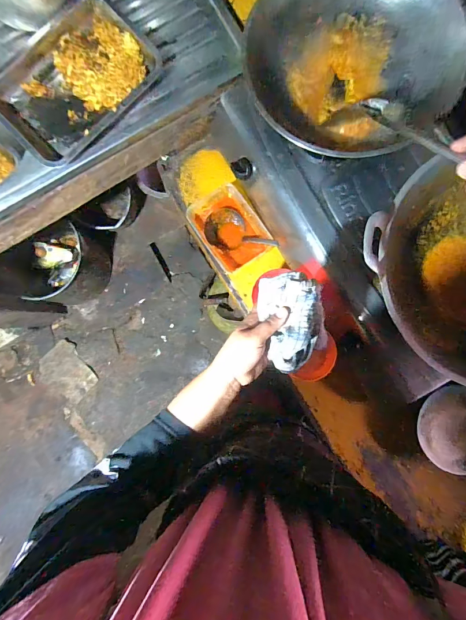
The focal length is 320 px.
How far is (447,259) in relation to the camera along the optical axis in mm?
564

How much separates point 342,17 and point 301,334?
1.945 feet

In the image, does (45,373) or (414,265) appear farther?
(45,373)

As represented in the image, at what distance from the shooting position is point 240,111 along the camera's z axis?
0.62m

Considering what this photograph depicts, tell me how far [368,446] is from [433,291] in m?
0.34

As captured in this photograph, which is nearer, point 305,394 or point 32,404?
point 305,394

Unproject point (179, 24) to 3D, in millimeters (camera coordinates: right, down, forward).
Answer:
(-105, -571, 668)

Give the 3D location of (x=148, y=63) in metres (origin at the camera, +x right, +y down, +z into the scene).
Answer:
(-0.161, -0.470, 0.635)

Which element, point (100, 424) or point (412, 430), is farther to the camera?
point (100, 424)

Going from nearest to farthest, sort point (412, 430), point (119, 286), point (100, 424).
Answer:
point (412, 430) → point (100, 424) → point (119, 286)

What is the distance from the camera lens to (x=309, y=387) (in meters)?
0.69

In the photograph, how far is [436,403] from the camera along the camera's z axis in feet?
2.00

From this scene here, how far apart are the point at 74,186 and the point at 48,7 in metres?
0.29

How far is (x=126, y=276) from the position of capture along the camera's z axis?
1.44 m

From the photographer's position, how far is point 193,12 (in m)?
0.66

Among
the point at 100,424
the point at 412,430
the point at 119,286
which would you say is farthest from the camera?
the point at 119,286

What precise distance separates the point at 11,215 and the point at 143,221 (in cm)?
78.4

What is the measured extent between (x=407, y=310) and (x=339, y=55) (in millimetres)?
480

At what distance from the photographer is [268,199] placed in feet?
2.22

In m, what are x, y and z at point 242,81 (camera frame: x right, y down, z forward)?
(0.018, -0.400, 0.580)

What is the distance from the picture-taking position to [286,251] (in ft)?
2.28

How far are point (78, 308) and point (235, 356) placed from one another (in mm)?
1218

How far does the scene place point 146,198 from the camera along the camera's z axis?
1.41 meters
